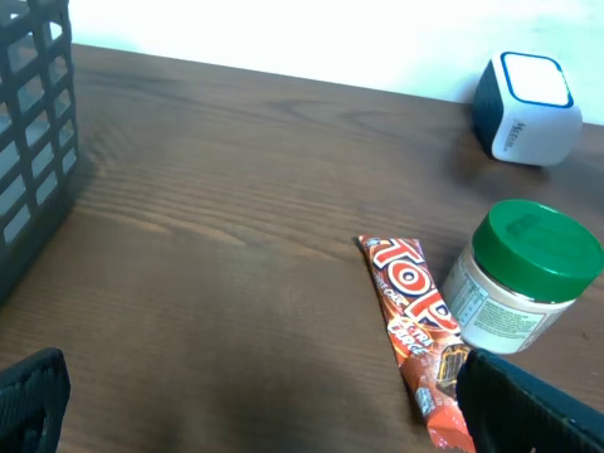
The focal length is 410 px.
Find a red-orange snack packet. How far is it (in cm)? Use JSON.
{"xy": [430, 350], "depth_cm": 24.6}
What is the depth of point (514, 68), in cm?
45.4
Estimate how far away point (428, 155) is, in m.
0.46
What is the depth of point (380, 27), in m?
0.53
